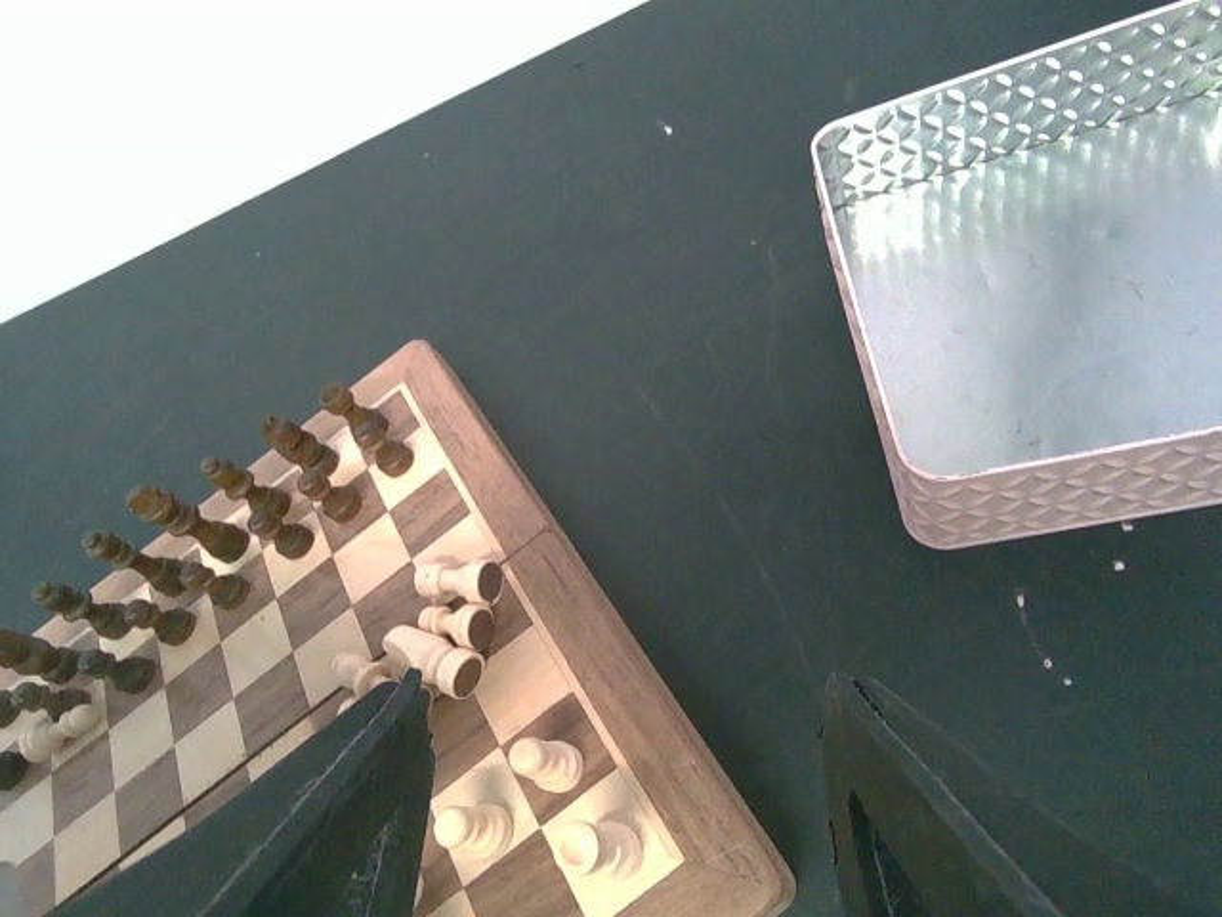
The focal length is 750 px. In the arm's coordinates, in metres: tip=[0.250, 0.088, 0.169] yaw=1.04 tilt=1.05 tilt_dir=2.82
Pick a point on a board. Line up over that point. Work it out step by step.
Board: at (249, 688)
Where the gripper would land: (808, 842)
Error right in the picture ≈ -0.211 m
Error up in the picture ≈ 0.058 m
Picture right, in the arm's axes = (cos(yaw), sin(yaw)) = (cos(1.04), sin(1.04)) = (0.506, 0.862)
Picture up, in the arm's axes = (-sin(yaw), cos(yaw)) = (-0.862, 0.506)
Move = error right × picture right + error up × picture up = -0.211 × (0.506, 0.862) + 0.058 × (-0.862, 0.506) = (-0.157, -0.153) m
New position = tip + move = (0.250, 0.088) + (-0.157, -0.153) = (0.093, -0.065) m
Length of the move = √((-0.157)² + (-0.153)²) = 0.219 m
Lined up to begin with (within 0.02 m)? 0.219 ≥ 0.02, so no
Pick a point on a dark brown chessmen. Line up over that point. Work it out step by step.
Dark brown chessmen: at (392, 453)
Where the gripper would land: (808, 842)
Error right in the picture ≈ -0.150 m
Error up in the picture ≈ 0.151 m
Picture right, in the arm's axes = (cos(yaw), sin(yaw)) = (cos(1.04), sin(1.04)) = (0.506, 0.862)
Picture up, in the arm's axes = (-sin(yaw), cos(yaw)) = (-0.862, 0.506)
Move = error right × picture right + error up × picture up = -0.150 × (0.506, 0.862) + 0.151 × (-0.862, 0.506) = (-0.206, -0.053) m
New position = tip + move = (0.250, 0.088) + (-0.206, -0.053) = (0.044, 0.035) m
Length of the move = √((-0.206)² + (-0.053)²) = 0.213 m
Lined up to begin with (within 0.02 m)? 0.213 ≥ 0.02, so no
